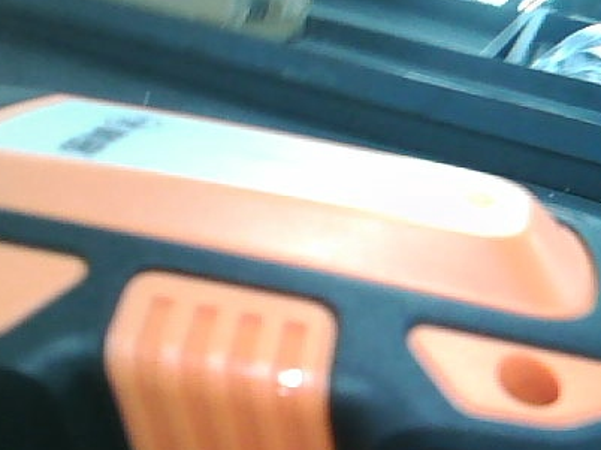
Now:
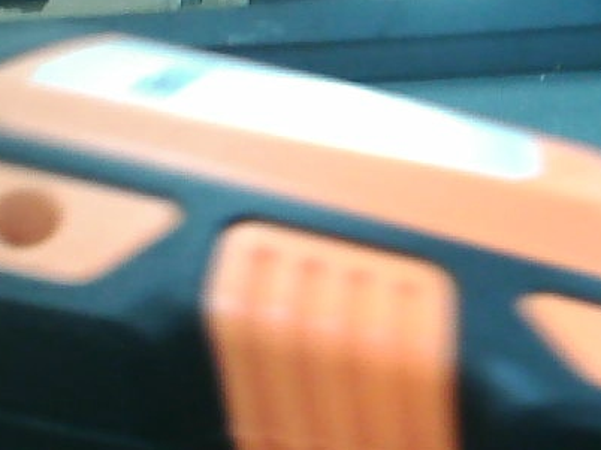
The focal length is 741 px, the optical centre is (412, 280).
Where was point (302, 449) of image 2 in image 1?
moved
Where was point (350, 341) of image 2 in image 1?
moved
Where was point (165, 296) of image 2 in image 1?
moved
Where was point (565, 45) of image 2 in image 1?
[578, 174]
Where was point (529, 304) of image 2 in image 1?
moved
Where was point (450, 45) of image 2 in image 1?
[479, 142]
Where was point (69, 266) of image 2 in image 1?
moved
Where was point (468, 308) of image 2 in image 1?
moved
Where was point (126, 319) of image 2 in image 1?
moved
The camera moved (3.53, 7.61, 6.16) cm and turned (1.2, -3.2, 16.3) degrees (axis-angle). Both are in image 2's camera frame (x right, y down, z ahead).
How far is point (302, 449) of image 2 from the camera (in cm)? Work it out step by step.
In image 1: it moved, so can't triangulate
Depth ≈ 6.1 cm
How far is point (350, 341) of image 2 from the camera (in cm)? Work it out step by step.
In image 1: it moved, so can't triangulate
Depth ≈ 5.7 cm
